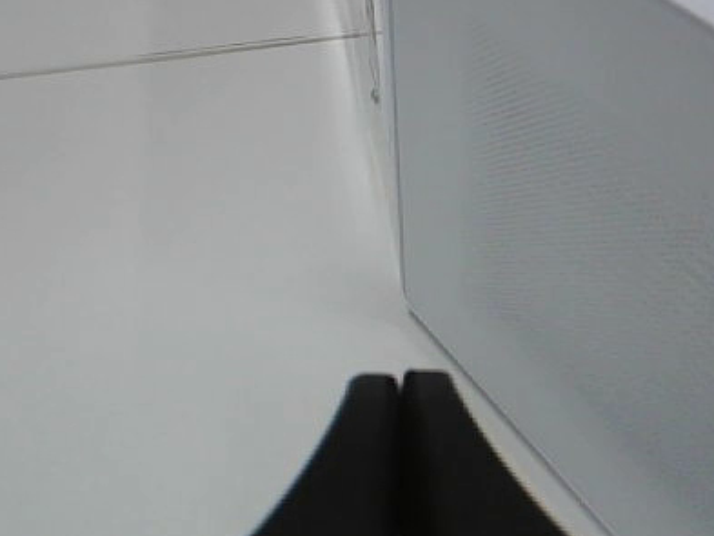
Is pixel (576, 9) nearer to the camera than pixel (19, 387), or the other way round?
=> Pixel (576, 9)
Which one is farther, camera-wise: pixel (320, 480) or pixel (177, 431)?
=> Pixel (177, 431)
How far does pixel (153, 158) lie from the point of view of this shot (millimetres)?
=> ~546 mm
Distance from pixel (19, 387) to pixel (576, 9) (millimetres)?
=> ~338 mm
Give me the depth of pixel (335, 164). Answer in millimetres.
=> ~531 mm
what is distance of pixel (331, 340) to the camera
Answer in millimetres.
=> ~452 mm
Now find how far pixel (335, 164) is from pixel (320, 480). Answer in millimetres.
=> ~449 mm
